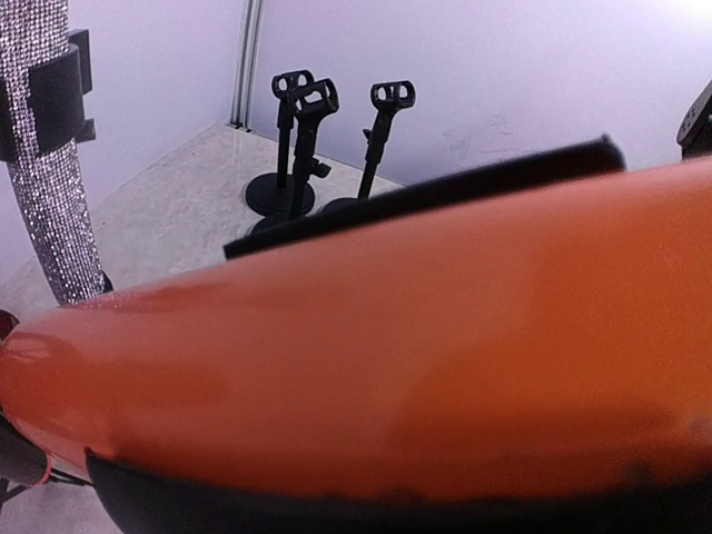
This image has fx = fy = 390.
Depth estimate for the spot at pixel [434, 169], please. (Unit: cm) 78.3
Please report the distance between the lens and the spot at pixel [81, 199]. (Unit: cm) 17.0
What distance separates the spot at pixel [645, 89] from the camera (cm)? 52.7
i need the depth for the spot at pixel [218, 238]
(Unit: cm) 52.7
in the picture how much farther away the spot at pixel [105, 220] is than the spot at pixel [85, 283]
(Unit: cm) 30.7
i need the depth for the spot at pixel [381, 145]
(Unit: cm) 51.7
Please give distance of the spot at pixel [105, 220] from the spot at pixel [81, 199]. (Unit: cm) 40.2
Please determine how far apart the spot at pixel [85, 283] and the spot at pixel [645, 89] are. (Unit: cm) 83.0
